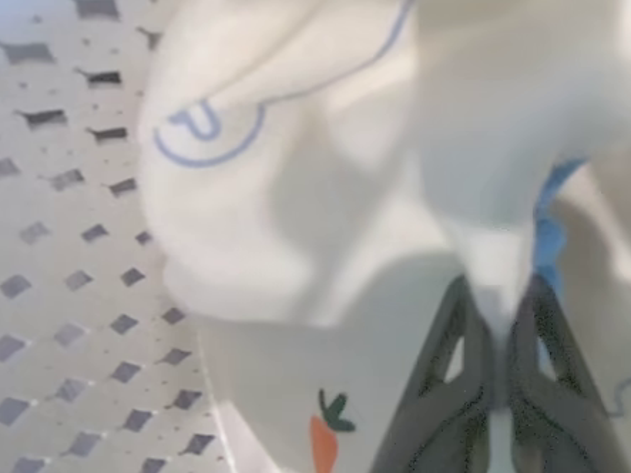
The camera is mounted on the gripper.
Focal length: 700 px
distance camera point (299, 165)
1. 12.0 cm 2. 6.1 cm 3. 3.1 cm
1
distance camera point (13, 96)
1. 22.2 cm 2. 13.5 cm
2
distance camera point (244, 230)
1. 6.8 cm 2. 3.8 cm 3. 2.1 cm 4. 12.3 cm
4
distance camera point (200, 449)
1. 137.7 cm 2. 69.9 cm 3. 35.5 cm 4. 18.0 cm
4
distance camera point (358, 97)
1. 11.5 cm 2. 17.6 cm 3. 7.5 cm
1
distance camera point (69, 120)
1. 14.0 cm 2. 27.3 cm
1
